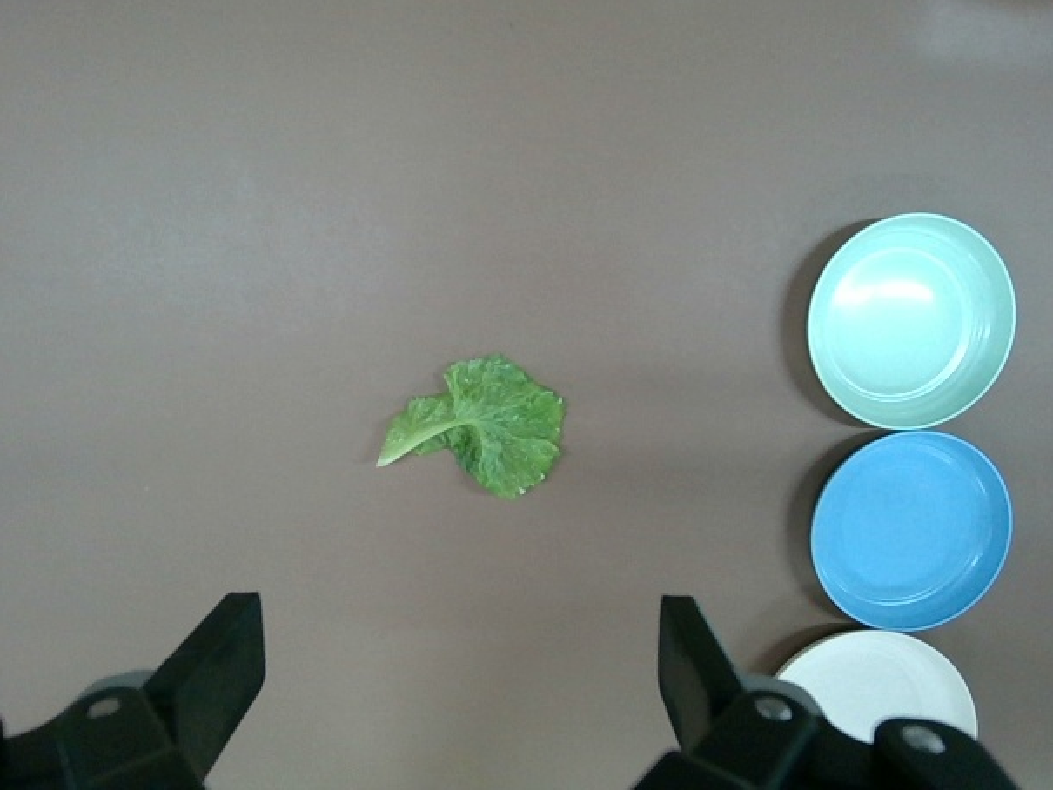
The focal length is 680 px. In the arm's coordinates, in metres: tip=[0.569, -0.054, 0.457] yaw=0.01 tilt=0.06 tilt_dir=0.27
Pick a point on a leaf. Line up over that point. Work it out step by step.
Leaf: pixel (495, 416)
Going straight down, the gripper lands at: (465, 413)
Error right in the image ≈ 0.026 m
Error up in the image ≈ -0.004 m
Image right, in the arm's axes = (cos(yaw), sin(yaw)) = (cos(0.01), sin(0.01)) = (1.000, 0.010)
Image up, in the arm's axes = (-sin(yaw), cos(yaw)) = (-0.010, 1.000)
Move = error right × image right + error up × image up = 0.026 × (1.000, 0.010) + (-0.004) × (-0.010, 1.000) = (0.026, -0.004) m
Target = tip + move = (0.569, -0.054) + (0.026, -0.004) = (0.595, -0.058) m
Distance to move = √(0.026² + (-0.004)²) = 0.026 m
Lined up before the move (within 0.02 m)? 0.026 ≥ 0.02, so no
